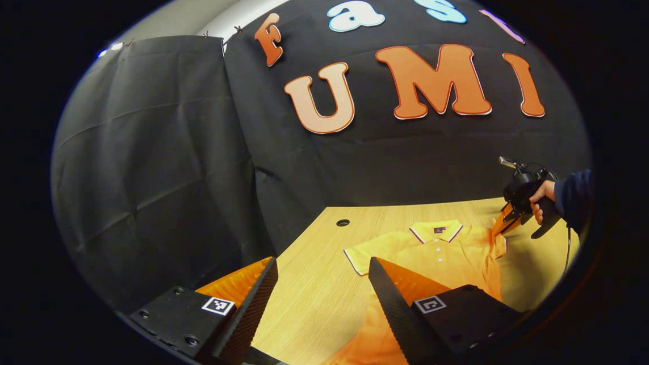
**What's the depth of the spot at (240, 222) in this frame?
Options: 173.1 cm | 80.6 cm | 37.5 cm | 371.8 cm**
80.6 cm

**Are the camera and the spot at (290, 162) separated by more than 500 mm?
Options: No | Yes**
Yes

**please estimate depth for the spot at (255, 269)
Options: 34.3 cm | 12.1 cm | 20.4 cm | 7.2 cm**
12.1 cm

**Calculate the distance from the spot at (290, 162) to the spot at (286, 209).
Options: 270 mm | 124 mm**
270 mm

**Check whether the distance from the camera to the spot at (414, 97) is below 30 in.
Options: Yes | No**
Yes

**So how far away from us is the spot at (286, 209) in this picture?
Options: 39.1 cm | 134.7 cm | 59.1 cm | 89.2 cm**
89.2 cm

